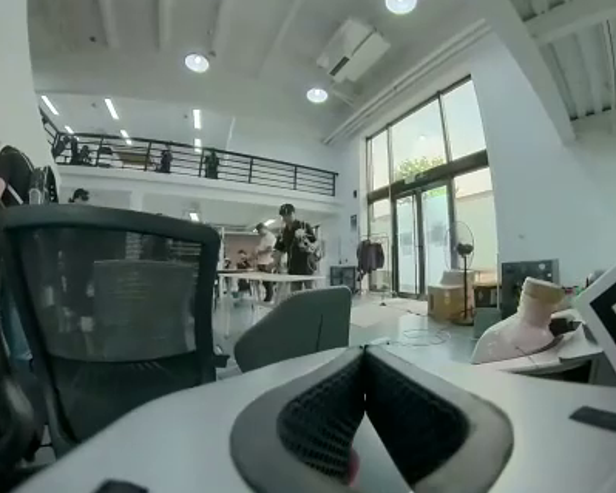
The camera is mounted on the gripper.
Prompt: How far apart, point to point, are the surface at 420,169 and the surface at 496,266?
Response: 8.2 feet

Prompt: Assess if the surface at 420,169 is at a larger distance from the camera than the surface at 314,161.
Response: nope

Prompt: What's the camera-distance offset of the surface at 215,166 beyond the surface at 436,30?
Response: 7.1 feet

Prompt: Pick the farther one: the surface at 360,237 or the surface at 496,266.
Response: the surface at 360,237

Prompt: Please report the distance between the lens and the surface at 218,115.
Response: 16.3 feet

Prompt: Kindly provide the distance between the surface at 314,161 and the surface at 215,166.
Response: 8.3 feet

